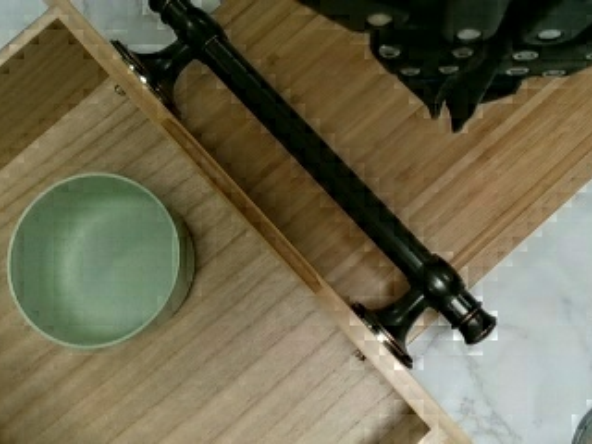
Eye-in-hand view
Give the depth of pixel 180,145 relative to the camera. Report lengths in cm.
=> 34.7cm
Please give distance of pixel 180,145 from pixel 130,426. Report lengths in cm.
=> 20.7cm
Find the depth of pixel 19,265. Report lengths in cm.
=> 38.5cm
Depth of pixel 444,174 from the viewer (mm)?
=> 426mm
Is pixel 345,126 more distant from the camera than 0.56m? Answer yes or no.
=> No
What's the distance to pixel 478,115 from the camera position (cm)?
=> 43.0cm
